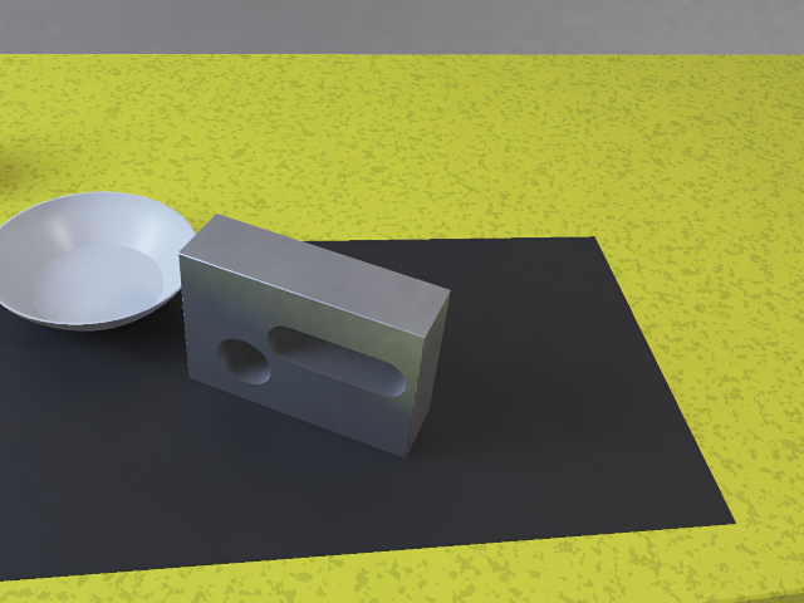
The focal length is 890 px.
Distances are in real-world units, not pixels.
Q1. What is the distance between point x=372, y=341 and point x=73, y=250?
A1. 12 in

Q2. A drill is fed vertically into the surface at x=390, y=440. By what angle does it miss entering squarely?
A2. 90°

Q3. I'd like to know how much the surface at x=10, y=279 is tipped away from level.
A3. 46°

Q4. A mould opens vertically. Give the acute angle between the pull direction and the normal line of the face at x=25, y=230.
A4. 52°

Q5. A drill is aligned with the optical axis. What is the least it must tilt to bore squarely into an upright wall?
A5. 42°

